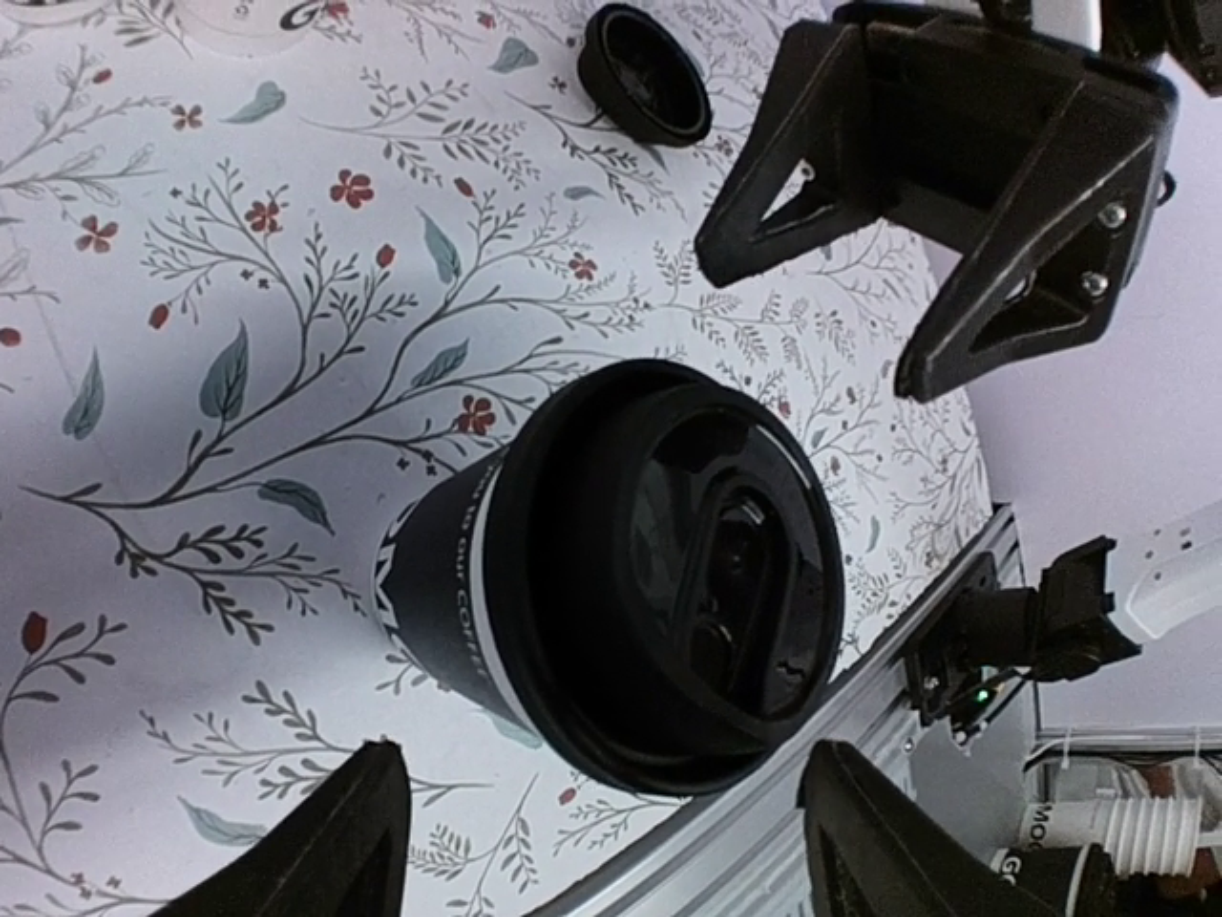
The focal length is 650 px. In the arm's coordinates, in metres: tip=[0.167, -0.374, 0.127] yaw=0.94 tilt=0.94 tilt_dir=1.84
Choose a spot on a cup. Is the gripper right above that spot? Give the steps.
Cup: pixel (235, 27)
Spot straight below the gripper: (595, 775)
Offset right in the image: about -0.082 m
Offset up in the image: about 0.211 m
Image right, in the arm's axes = (cos(yaw), sin(yaw)) = (cos(0.94), sin(0.94)) = (0.590, 0.808)
Image up, in the arm's axes = (-sin(yaw), cos(yaw)) = (-0.808, 0.590)
Move = offset right * image right + offset up * image up = -0.082 * (0.590, 0.808) + 0.211 * (-0.808, 0.590) = (-0.219, 0.058) m
Target = tip + move = (0.167, -0.374) + (-0.219, 0.058) = (-0.052, -0.316) m
Distance to move = sqrt((-0.219)^2 + 0.058^2) = 0.227 m
Lined up (within 0.02 m)? 0.227 >= 0.02, so no
